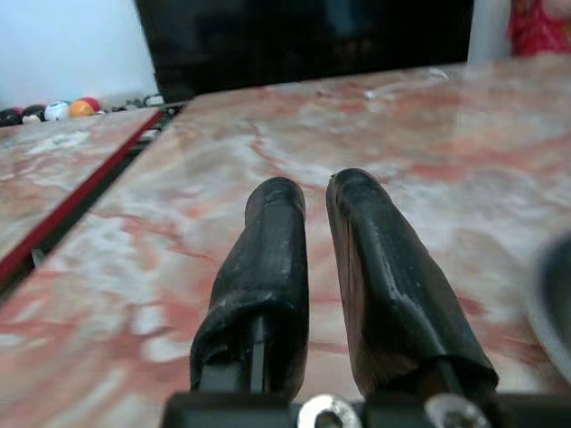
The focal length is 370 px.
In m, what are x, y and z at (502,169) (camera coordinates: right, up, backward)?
(0.224, 0.046, -0.376)

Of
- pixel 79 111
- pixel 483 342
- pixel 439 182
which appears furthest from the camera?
pixel 79 111

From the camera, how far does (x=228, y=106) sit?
0.749m

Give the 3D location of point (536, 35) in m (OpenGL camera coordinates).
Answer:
(0.727, 0.518, -1.053)

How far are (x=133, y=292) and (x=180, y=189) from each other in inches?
6.80

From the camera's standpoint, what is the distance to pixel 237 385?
64 mm

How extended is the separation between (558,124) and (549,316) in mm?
364

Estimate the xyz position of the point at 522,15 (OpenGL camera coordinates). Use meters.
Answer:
(0.686, 0.574, -1.050)

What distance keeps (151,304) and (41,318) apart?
0.088m

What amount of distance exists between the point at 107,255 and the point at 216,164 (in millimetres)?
195

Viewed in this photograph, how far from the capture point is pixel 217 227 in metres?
0.353

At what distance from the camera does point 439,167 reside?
1.295 ft

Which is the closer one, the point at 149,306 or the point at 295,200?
the point at 295,200

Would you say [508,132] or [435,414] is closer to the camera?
[435,414]

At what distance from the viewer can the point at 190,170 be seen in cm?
48.2

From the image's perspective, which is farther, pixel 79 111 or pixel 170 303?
pixel 79 111

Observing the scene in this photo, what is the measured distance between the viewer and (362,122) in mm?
548

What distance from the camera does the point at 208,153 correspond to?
0.524 metres

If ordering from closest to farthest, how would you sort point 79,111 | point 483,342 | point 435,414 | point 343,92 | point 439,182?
point 435,414 < point 483,342 < point 439,182 < point 343,92 < point 79,111

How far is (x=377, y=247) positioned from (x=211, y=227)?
30.0cm

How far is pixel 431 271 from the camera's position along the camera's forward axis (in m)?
0.068

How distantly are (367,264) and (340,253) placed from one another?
0.018 m

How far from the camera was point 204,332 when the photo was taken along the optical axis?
68mm
